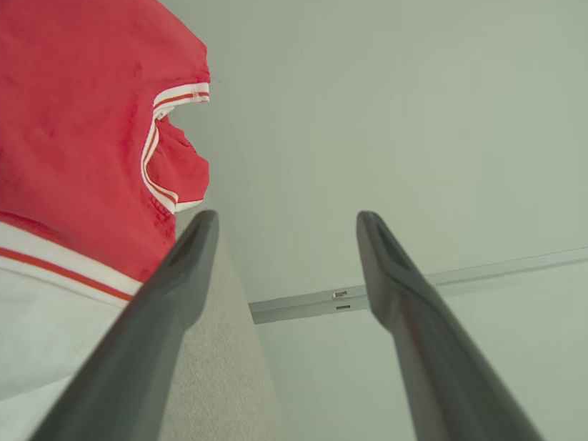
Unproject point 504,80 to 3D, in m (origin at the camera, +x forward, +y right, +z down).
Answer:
(0.682, 0.412, -0.275)

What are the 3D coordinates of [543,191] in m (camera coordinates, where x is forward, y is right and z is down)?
(0.761, 0.533, -0.062)

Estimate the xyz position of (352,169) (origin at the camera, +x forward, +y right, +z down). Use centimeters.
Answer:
(76.6, 12.8, -11.4)

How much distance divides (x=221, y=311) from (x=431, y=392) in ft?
1.209

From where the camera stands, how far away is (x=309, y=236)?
0.831 meters

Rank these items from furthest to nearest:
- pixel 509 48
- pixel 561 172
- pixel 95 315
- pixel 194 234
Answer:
pixel 561 172 > pixel 509 48 > pixel 95 315 > pixel 194 234

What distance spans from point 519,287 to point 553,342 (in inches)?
7.68

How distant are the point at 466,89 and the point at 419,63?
0.359 ft

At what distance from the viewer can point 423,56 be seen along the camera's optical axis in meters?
0.675

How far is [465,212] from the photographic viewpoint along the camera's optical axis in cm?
78.8

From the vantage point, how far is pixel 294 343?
955 millimetres

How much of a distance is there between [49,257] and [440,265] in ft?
2.717

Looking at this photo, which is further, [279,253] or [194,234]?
[279,253]

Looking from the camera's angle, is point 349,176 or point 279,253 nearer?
point 349,176

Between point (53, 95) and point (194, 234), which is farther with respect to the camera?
point (53, 95)

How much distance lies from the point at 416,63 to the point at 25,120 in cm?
70.1

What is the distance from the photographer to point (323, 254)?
847 mm

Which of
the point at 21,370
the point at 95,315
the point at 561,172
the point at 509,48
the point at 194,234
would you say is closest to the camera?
the point at 194,234

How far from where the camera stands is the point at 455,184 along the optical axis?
766 mm

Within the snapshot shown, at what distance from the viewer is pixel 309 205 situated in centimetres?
80.2

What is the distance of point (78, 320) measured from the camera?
164mm

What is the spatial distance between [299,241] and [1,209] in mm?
716

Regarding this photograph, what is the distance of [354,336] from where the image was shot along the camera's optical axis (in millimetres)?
934
